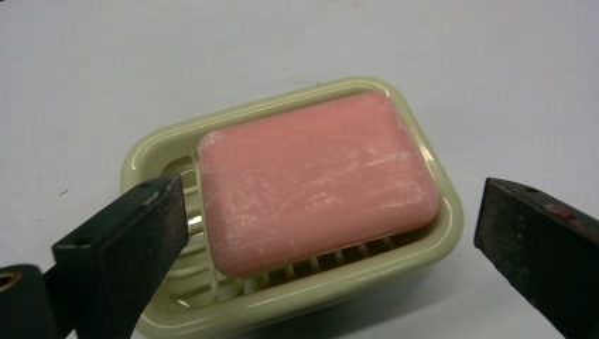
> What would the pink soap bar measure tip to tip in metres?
0.075 meters
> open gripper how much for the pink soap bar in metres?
0.052 meters
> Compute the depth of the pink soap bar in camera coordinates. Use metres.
0.102 meters
